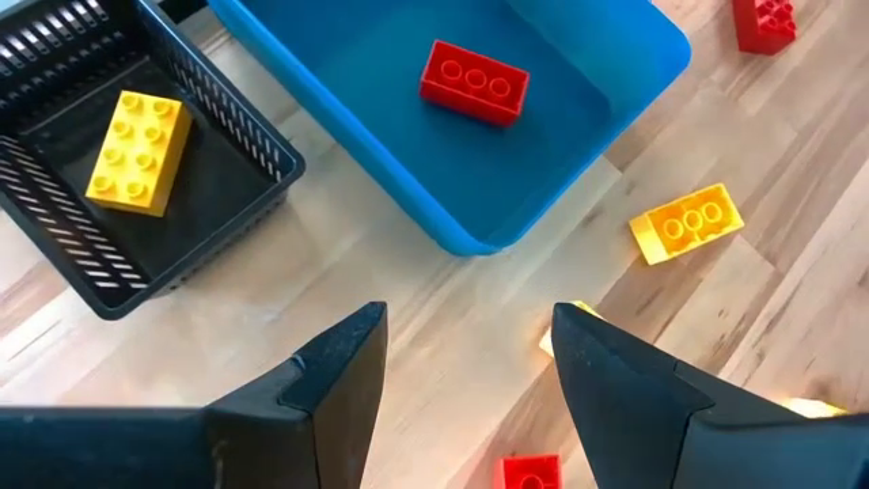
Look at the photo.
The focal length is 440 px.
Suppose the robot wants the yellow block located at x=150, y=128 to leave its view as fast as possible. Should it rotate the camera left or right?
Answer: right
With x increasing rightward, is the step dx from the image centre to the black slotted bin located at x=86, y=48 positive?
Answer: no
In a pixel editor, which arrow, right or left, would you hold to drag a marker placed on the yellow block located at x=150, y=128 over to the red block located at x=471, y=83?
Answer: right
